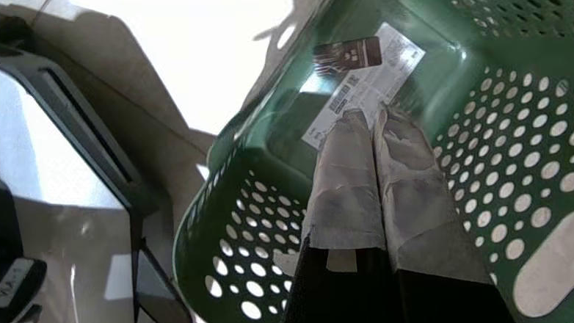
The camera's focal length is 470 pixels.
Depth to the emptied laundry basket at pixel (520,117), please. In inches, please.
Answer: It's about 19.5 in away.
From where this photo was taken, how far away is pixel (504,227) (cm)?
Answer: About 43.5 cm from the camera.
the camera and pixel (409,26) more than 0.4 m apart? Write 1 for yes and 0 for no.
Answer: 1
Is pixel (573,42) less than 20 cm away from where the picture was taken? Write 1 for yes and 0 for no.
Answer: 0
